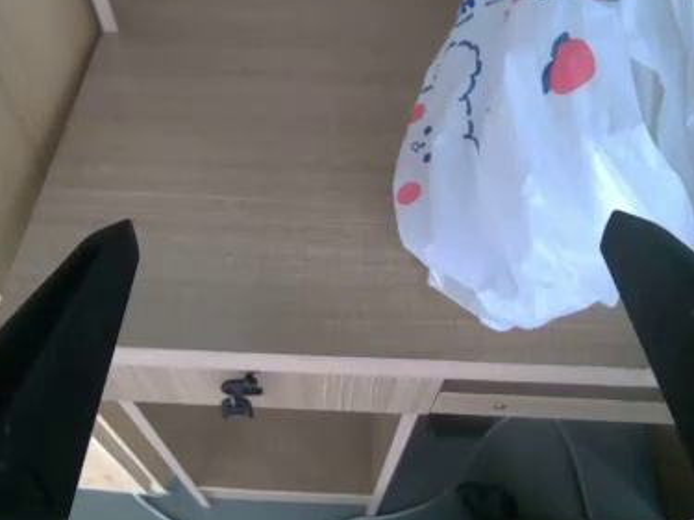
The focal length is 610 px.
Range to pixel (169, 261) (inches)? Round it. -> Approximately 17 inches
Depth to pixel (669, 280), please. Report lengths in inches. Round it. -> Approximately 4 inches
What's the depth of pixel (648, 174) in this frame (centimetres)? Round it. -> Approximately 29 centimetres
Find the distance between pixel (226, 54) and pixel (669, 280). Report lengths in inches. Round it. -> Approximately 21 inches
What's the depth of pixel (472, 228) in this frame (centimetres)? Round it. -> Approximately 34 centimetres
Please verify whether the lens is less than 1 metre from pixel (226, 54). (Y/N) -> Y
